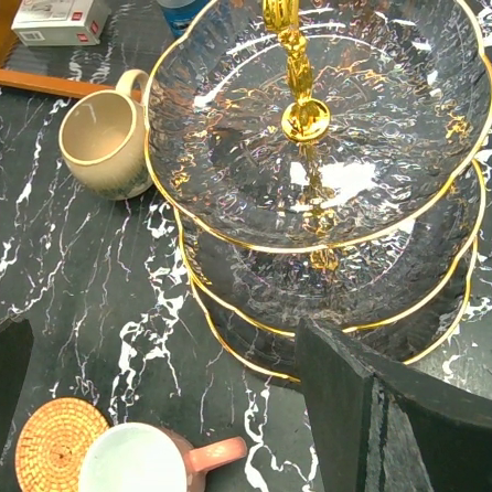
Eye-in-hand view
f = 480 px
What distance is the tan mug @ (100, 137) from the robot's fingertips in metres? No need to be exact.
0.39 m
